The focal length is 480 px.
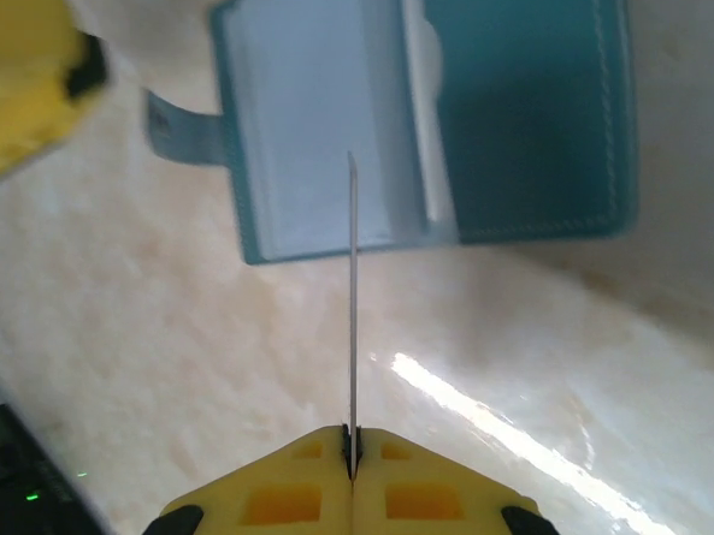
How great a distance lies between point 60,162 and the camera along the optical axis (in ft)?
0.925

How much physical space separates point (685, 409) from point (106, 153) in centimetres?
27.4

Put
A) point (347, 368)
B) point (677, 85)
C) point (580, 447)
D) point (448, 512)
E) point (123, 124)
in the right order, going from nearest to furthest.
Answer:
1. point (448, 512)
2. point (677, 85)
3. point (580, 447)
4. point (347, 368)
5. point (123, 124)

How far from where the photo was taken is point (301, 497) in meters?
0.070

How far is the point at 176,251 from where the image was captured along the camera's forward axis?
0.749ft

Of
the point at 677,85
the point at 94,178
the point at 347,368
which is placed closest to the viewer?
the point at 677,85

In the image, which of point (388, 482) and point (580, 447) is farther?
point (580, 447)

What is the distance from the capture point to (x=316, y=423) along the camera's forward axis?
7.48 inches

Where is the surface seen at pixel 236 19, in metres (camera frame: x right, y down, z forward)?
(-0.046, -0.094, 0.179)

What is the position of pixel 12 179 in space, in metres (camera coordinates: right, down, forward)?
(-0.238, -0.061, 0.322)

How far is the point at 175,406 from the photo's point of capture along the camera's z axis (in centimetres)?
24.4

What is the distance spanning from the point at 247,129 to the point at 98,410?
0.710ft

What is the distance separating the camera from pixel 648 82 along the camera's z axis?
11.6cm

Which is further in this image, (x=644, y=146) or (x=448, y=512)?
(x=644, y=146)

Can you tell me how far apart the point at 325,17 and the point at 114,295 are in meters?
0.194

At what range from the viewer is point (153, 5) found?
217 mm

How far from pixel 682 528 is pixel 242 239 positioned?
0.565ft

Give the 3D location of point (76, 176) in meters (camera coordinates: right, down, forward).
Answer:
(-0.164, -0.053, 0.273)

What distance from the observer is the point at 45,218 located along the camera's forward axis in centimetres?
30.1

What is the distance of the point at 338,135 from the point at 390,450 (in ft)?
0.356

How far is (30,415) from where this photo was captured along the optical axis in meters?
0.352
